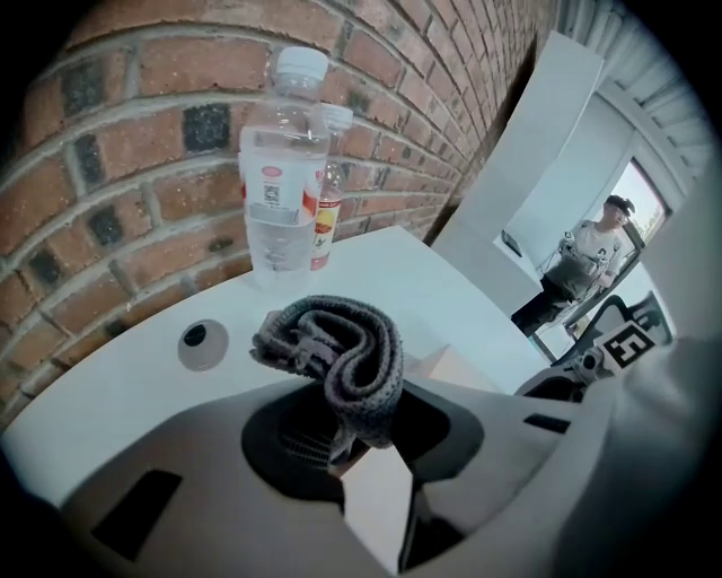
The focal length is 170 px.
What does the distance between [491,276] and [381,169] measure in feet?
2.704

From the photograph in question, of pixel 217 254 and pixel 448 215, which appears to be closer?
pixel 217 254

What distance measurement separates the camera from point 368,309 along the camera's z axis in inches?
3.73

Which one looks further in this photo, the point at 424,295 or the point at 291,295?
the point at 424,295

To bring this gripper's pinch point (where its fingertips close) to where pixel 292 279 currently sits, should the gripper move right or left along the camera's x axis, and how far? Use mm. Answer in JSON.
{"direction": "left", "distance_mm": 84}

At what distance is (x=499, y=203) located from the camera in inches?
23.80

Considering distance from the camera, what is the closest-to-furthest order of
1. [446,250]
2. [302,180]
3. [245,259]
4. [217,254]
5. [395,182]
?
[302,180] < [217,254] < [245,259] < [395,182] < [446,250]

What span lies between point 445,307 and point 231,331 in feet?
1.063

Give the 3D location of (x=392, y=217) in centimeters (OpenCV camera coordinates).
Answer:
(9.4, -21.0, 46.7)

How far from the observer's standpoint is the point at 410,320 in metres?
0.250

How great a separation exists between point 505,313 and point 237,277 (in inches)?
45.51

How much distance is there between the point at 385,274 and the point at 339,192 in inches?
6.23

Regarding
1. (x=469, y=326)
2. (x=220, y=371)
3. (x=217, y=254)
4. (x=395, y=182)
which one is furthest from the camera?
(x=395, y=182)

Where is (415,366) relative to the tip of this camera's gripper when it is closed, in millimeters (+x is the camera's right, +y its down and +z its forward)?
(63, 44, 91)

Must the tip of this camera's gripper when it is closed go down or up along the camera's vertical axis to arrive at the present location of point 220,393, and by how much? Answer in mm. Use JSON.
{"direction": "down", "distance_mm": 43}

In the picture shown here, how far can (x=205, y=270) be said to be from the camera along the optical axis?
0.570 ft

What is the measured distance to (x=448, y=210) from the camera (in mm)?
873

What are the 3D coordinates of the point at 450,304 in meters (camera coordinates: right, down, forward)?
(0.175, 0.028, 0.303)

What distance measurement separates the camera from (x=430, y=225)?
0.852 metres

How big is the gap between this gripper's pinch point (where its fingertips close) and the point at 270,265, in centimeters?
13.1

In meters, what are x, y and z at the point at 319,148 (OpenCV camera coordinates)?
(-0.028, -0.101, 0.099)

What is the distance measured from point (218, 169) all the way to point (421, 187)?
0.518 meters

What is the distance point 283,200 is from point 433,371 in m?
0.184

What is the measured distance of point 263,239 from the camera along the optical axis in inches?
5.20

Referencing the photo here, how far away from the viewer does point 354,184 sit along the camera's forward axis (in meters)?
0.270

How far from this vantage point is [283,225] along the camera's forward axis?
0.399 ft

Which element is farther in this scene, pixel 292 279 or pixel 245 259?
pixel 245 259
